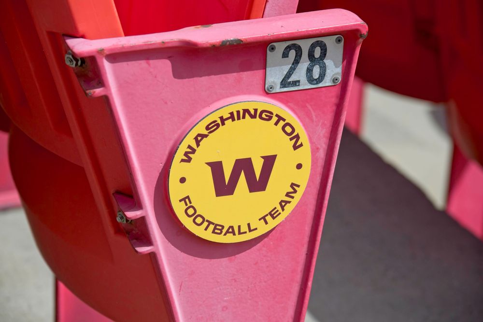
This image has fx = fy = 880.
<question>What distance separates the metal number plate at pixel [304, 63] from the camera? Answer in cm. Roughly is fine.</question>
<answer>72 cm</answer>
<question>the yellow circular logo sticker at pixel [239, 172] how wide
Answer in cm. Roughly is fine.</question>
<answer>13 cm</answer>
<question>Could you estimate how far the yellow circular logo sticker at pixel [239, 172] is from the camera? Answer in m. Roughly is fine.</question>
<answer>0.74 m</answer>
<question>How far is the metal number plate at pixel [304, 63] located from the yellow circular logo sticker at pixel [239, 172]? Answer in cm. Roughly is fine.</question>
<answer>10 cm</answer>
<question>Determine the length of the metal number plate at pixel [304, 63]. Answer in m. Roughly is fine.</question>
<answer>0.06 m</answer>
